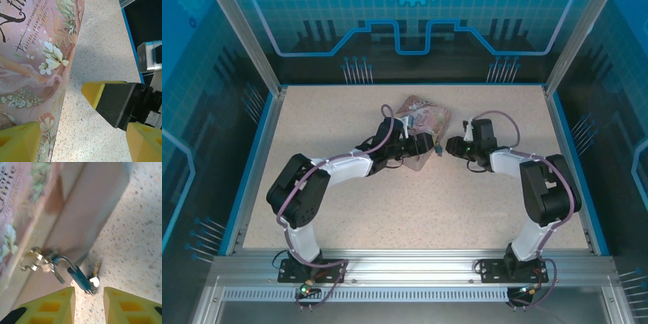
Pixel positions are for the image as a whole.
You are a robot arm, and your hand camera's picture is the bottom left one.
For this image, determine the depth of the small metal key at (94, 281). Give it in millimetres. 153 millimetres
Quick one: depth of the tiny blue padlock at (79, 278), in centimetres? 13.7 centimetres
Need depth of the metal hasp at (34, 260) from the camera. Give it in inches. 4.3 inches
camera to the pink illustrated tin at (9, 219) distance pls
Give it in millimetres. 121 millimetres
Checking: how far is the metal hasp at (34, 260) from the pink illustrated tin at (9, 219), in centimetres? 4.5 centimetres
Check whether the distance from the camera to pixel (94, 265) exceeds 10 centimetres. yes
